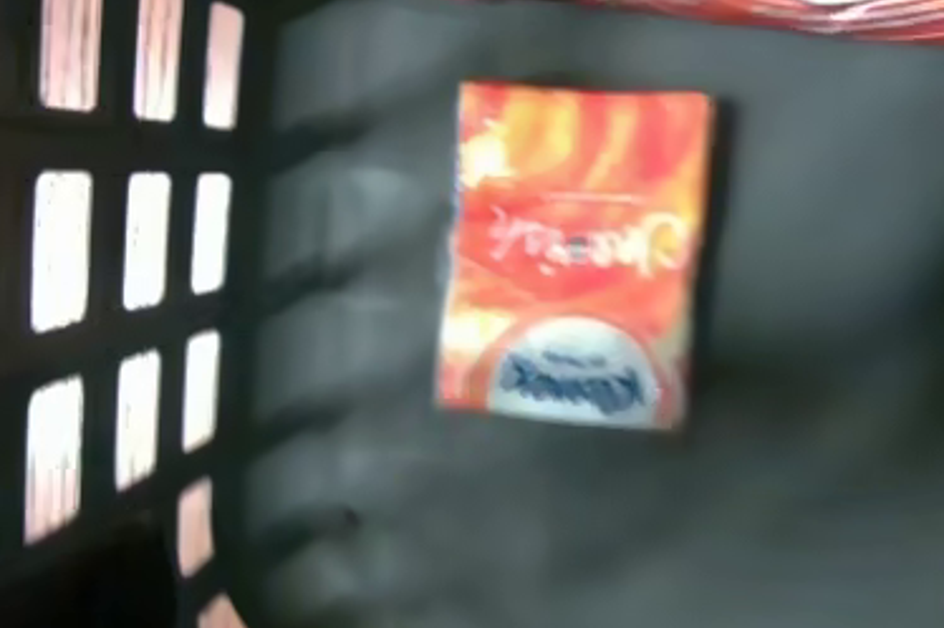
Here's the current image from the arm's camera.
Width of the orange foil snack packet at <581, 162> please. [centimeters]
5.1 cm
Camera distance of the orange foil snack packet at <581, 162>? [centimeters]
16.8 cm
